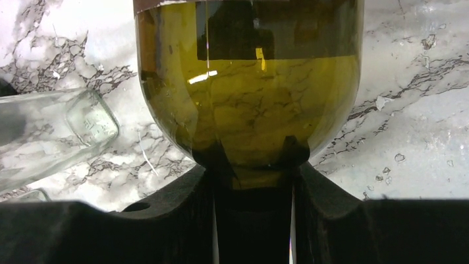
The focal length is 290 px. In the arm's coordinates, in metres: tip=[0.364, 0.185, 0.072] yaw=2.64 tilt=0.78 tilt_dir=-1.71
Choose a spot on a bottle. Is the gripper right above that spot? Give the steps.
Bottle: pixel (249, 22)
Going straight down, the gripper lands at: (287, 130)
Gap right in the picture ≈ 0.027 m, ignoring height (the point only appears left of the landing spot because of the viewpoint)
Gap up in the picture ≈ 0.053 m
Picture right, in the arm's axes = (cos(yaw), sin(yaw)) = (cos(2.64), sin(2.64)) = (-0.877, 0.481)
Picture up, in the arm's axes = (-sin(yaw), cos(yaw)) = (-0.481, -0.877)
Move = gap right × picture right + gap up × picture up = 0.027 × (-0.877, 0.481) + 0.053 × (-0.481, -0.877) = (-0.049, -0.033) m
Goal = tip + move = (0.364, 0.185) + (-0.049, -0.033) = (0.315, 0.152) m
Length of the move = √((-0.049)² + (-0.033)²) = 0.059 m
Lined up (within 0.02 m)? 0.059 ≥ 0.02, so no
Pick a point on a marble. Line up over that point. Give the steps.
Marble: pixel (440, 138)
Going straight down, the gripper lands at: (287, 130)
Gap right in the picture ≈ 0.095 m
Gap up in the picture ≈ 0.001 m
Picture right, in the arm's axes = (cos(yaw), sin(yaw)) = (cos(2.64), sin(2.64)) = (-0.877, 0.481)
Picture up, in the arm's axes = (-sin(yaw), cos(yaw)) = (-0.481, -0.877)
Move = gap right × picture right + gap up × picture up = 0.095 × (-0.877, 0.481) + 0.001 × (-0.481, -0.877) = (-0.084, 0.045) m
Goal = tip + move = (0.364, 0.185) + (-0.084, 0.045) = (0.280, 0.230) m
Length of the move = √((-0.084)² + 0.045²) = 0.095 m
Lined up to begin with (within 0.02 m)? 0.095 ≥ 0.02, so no
